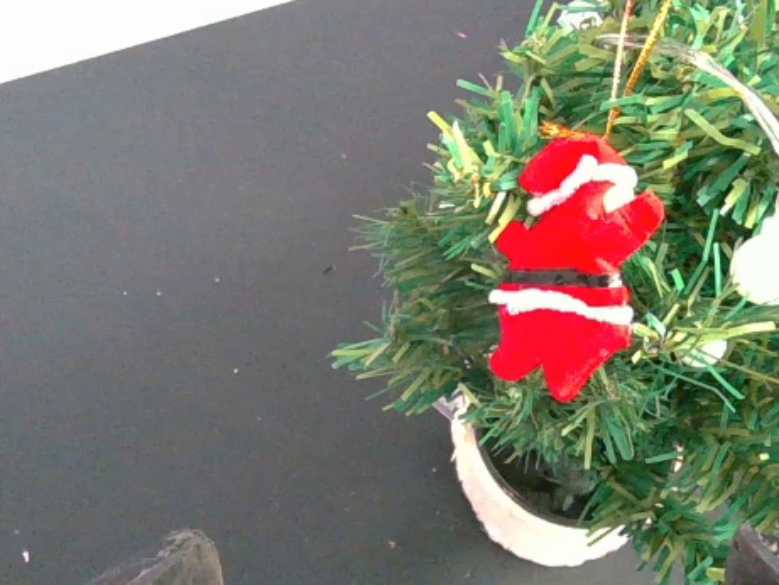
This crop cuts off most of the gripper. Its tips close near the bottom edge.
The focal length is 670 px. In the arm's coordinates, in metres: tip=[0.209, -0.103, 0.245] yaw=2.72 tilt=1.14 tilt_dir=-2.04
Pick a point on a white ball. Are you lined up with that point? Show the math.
White ball: at (769, 267)
Where the gripper would land, going straight down: below the picture
Offset right in the picture ≈ 0.059 m
Offset up in the picture ≈ 0.064 m
Picture right, in the arm's axes = (cos(yaw), sin(yaw)) = (cos(2.72), sin(2.72)) = (-0.912, 0.409)
Picture up, in the arm's axes = (-sin(yaw), cos(yaw)) = (-0.409, -0.912)
Move = offset right × picture right + offset up × picture up = 0.059 × (-0.912, 0.409) + 0.064 × (-0.409, -0.912) = (-0.080, -0.034) m
Target = tip + move = (0.209, -0.103) + (-0.080, -0.034) = (0.129, -0.137) m
Length of the move = √((-0.080)² + (-0.034)²) = 0.087 m
Lined up (within 0.02 m)? 0.087 ≥ 0.02, so no
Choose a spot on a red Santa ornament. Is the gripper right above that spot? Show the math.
Red Santa ornament: at (563, 300)
Where the gripper would land, going straight down: below the picture
Offset right in the picture ≈ 0.018 m
Offset up in the picture ≈ 0.062 m
Picture right, in the arm's axes = (cos(yaw), sin(yaw)) = (cos(2.72), sin(2.72)) = (-0.912, 0.409)
Picture up, in the arm's axes = (-sin(yaw), cos(yaw)) = (-0.409, -0.912)
Move = offset right × picture right + offset up × picture up = 0.018 × (-0.912, 0.409) + 0.062 × (-0.409, -0.912) = (-0.042, -0.049) m
Target = tip + move = (0.209, -0.103) + (-0.042, -0.049) = (0.167, -0.152) m
Length of the move = √((-0.042)² + (-0.049)²) = 0.065 m
Lined up (within 0.02 m)? 0.065 ≥ 0.02, so no
